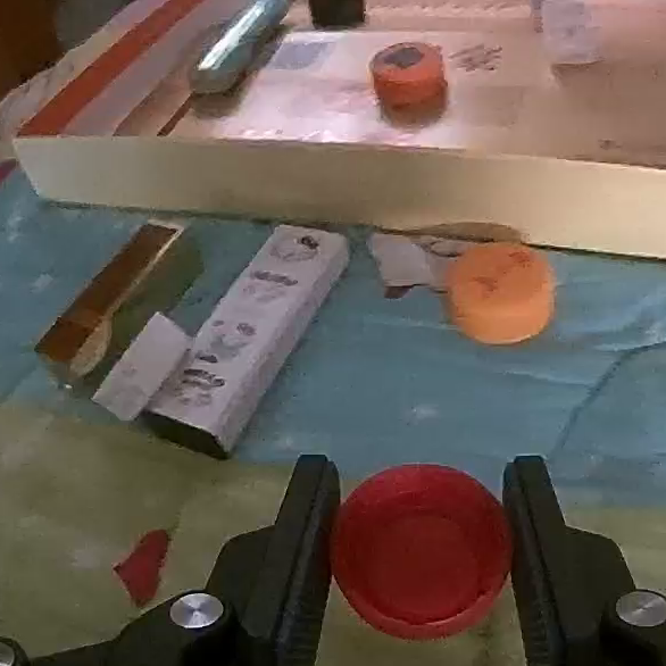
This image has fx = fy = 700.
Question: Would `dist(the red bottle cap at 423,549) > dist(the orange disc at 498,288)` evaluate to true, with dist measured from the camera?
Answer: no

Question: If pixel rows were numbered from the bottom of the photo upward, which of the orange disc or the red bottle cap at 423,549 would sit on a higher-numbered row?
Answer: the orange disc

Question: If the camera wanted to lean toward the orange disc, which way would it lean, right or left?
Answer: right

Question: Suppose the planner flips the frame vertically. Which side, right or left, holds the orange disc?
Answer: right

